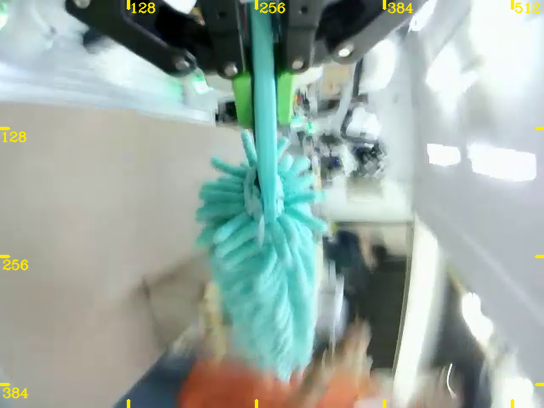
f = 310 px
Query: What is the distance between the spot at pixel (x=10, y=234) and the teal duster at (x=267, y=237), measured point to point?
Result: approximately 0.407 metres
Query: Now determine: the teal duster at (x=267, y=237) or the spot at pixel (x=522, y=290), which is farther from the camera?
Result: the spot at pixel (x=522, y=290)
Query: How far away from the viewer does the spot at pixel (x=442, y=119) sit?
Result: approximately 3.848 metres
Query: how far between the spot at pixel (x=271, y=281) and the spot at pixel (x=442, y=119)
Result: approximately 4.584 metres
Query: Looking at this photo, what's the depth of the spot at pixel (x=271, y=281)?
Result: approximately 0.182 metres
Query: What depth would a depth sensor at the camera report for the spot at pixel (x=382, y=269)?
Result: approximately 6.158 metres
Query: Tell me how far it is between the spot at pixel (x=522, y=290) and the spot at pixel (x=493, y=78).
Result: approximately 1.820 metres
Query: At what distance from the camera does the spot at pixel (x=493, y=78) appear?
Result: approximately 2.070 metres
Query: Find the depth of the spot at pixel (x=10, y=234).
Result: approximately 0.324 metres
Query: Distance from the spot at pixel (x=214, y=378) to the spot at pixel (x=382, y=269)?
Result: approximately 6.099 metres
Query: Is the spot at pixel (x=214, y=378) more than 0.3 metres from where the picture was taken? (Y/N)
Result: Y
